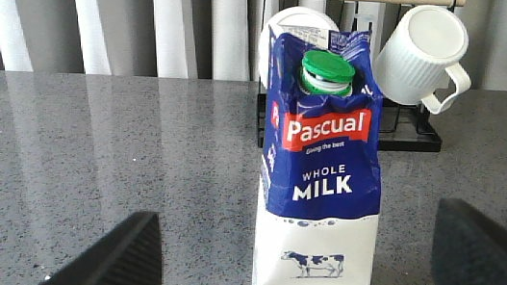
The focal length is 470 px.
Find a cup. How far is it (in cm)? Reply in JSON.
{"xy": [426, 46], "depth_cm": 49.3}
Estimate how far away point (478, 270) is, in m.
0.087
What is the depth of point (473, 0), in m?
0.759
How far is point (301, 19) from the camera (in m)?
0.483
